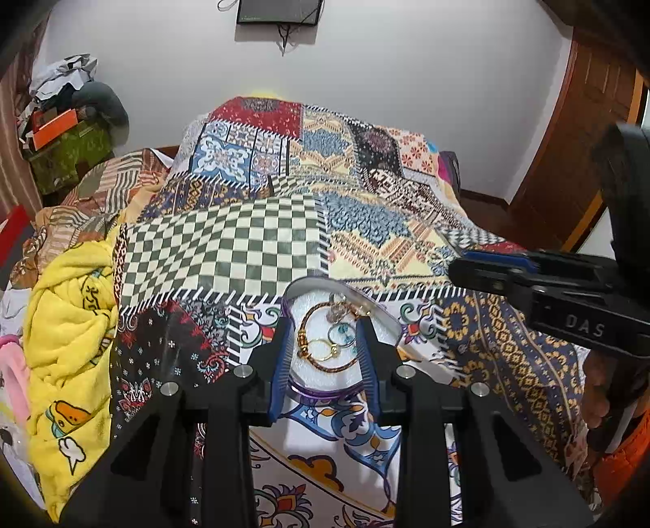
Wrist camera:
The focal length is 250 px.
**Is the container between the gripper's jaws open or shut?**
It is open, with its contents showing.

**Is the surface at [310, 184] less than 0.2 m from the camera?**
no

**Does the surface at [448, 231] or the surface at [315, 137] sit farther from the camera?**
the surface at [315, 137]

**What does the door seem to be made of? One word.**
Wood

**What's the distance to the quilt located at [284, 226] from the camera position?**
0.260 m

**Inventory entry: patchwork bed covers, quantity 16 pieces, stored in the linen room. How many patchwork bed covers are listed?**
The entry lists 16 pieces.

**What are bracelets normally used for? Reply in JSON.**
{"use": "worn on the wrist as jewelry"}

**What distance is the surface at [349, 440] from the camera at?**
0.142 m

